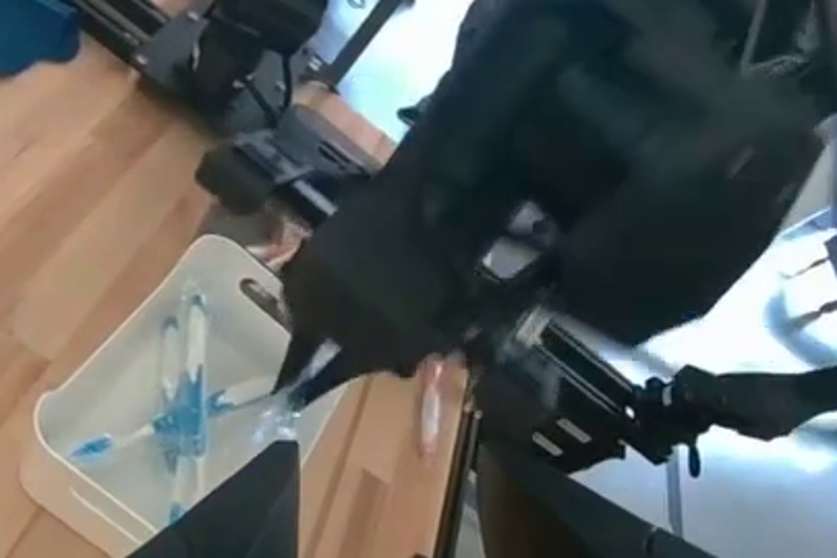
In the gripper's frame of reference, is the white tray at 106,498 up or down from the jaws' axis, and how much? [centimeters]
Down 13.5 centimeters

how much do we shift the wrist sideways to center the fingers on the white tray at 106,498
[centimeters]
Left 12.8 centimeters

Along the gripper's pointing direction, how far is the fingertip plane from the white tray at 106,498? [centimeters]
19.5 centimeters

